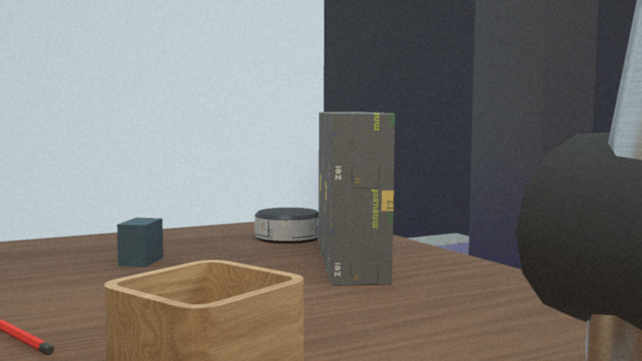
Query: What is the depth value of the can at pixel (286, 225)? A rough figure will do.
Result: about 34 inches
Query: Could you check which is nearer to the camera, the surface at (353, 283) or the surface at (395, 242)?
Result: the surface at (353, 283)
Query: Give me the range from the camera to the box at pixel (356, 197). A rough figure will do.
Result: about 26 inches
Query: Do you think the surface at (569, 59) or the block at pixel (140, 242) is closer to the camera?
Result: the block at pixel (140, 242)
Query: Checking: how far is the block at pixel (140, 242) from the box at pixel (356, 197)? A rough figure will do.
Result: about 9 inches
Query: Of the two, the surface at (216, 272) and the surface at (367, 246), which one is farther back?
Result: the surface at (367, 246)
Query: Which object lies further away from the lens, the surface at (370, 213) or the surface at (543, 86)?
Result: the surface at (543, 86)
Query: How far is the surface at (353, 283) located from the can at pixel (286, 225)? A rough figure will do.
Result: about 8 inches
